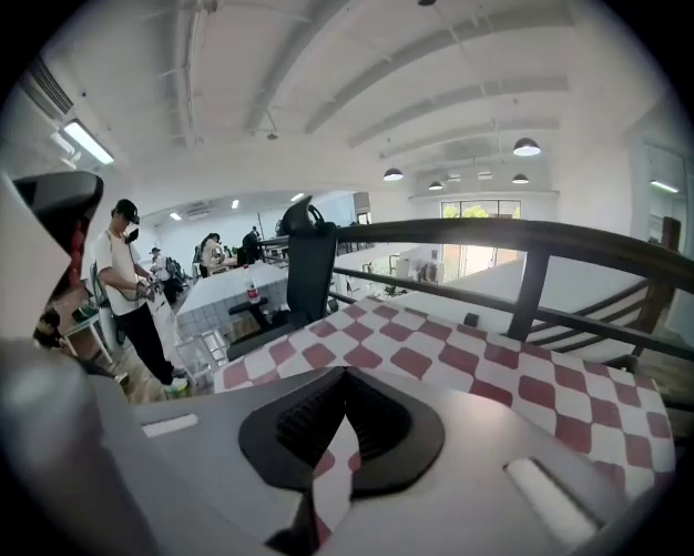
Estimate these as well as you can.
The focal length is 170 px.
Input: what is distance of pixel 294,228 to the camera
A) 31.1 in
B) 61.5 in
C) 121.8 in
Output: A) 31.1 in
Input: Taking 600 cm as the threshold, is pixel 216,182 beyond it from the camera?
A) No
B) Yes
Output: A) No
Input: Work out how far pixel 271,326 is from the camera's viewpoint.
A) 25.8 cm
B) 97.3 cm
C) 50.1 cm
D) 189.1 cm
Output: B) 97.3 cm
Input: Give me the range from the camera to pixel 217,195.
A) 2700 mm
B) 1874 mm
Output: A) 2700 mm
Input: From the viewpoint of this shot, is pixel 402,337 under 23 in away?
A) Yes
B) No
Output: A) Yes
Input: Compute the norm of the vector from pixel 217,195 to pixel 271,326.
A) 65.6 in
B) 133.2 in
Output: B) 133.2 in
